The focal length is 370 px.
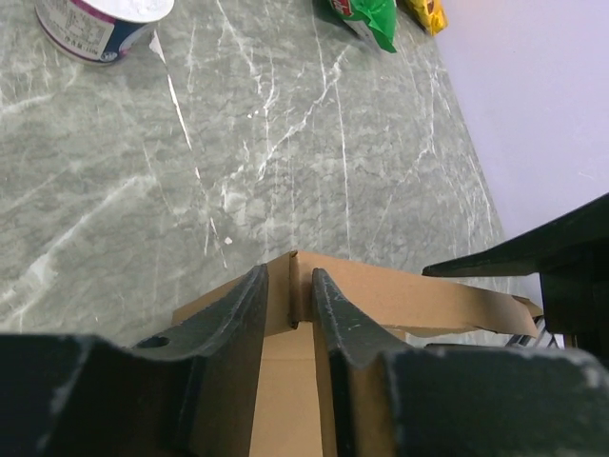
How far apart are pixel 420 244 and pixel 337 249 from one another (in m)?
0.158

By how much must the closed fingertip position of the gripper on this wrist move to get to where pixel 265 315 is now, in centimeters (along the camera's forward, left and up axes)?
(0.4, 1.0, -1.7)

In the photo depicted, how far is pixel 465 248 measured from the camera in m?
0.561

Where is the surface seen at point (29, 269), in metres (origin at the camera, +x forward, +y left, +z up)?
(0.198, 0.147, -0.021)

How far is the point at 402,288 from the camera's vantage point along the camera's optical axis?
0.608 ft

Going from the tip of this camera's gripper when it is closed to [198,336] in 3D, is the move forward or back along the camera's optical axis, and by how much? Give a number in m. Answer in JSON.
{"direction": "back", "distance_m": 0.069}

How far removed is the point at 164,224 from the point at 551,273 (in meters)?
0.255

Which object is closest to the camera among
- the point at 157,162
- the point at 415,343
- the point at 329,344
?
the point at 329,344

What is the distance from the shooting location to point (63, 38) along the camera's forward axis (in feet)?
0.726

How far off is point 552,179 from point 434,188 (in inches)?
10.80

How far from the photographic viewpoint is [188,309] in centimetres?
22.8

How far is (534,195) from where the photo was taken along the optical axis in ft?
2.224

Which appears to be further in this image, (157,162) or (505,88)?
(505,88)

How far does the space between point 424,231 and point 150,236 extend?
0.359 meters

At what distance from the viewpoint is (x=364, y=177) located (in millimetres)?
431

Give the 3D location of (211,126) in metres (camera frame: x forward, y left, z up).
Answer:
(0.304, 0.075, 0.086)

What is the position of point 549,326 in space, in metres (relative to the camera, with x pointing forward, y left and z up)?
(0.234, -0.156, -0.060)

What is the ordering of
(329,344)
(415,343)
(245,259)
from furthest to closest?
(415,343), (245,259), (329,344)

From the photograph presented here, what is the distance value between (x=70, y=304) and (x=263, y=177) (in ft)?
0.579

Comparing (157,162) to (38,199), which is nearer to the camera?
(38,199)

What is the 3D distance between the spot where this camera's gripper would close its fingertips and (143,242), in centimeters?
13.6

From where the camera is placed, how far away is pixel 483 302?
231mm

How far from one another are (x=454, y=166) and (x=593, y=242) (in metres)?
0.466

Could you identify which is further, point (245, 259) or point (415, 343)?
point (415, 343)

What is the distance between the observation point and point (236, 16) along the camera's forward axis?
0.357 metres

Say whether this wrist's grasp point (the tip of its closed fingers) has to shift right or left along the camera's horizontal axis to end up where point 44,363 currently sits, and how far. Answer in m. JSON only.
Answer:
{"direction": "left", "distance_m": 0.017}

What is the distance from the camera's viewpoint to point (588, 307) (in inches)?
7.92
